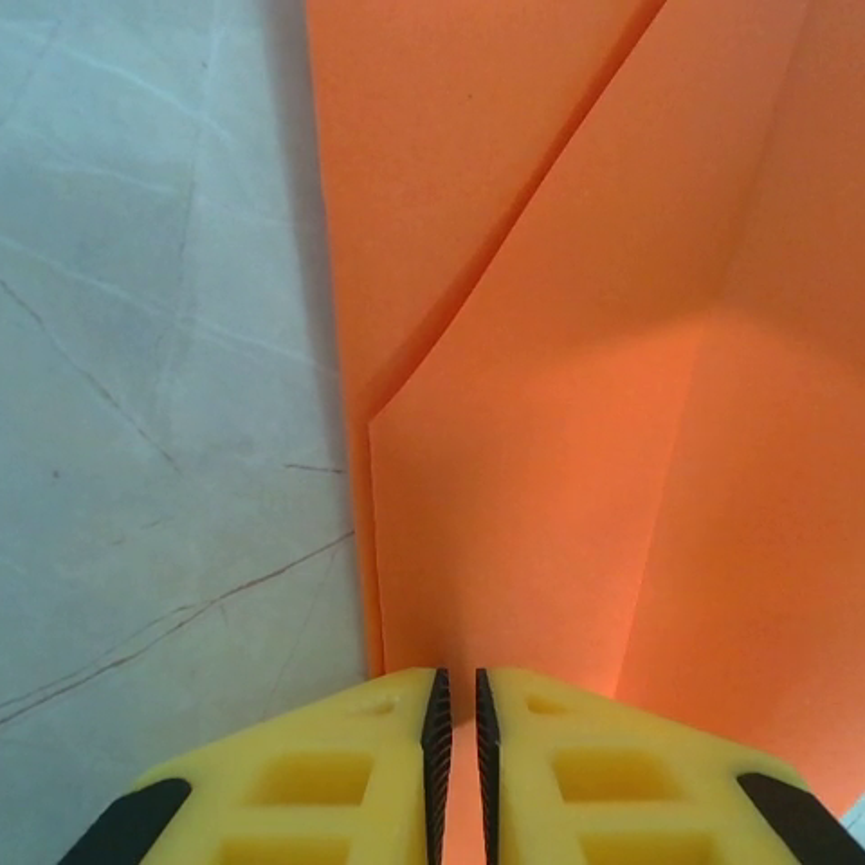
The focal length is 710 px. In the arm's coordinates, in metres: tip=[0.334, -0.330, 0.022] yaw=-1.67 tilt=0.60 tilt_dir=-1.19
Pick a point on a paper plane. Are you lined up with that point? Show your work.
Paper plane: at (610, 361)
Going straight down, the gripper lands at: (451, 694)
Gap right in the picture ~ 0.025 m
Gap up in the picture ~ 0.044 m
Picture right, in the arm's axes = (cos(yaw), sin(yaw)) = (cos(-1.67), sin(-1.67)) = (-0.099, -0.995)
Picture up, in the arm's axes = (-sin(yaw), cos(yaw)) = (0.995, -0.099)
Move = gap right * picture right + gap up * picture up = 0.025 * (-0.099, -0.995) + 0.044 * (0.995, -0.099) = (0.041, -0.029) m
Target = tip + move = (0.334, -0.330) + (0.041, -0.029) = (0.375, -0.359) m
Distance to move = sqrt(0.041**2 + (-0.029)**2) = 0.050 m
Lined up (within 0.02 m)? 0.050 >= 0.02, so no
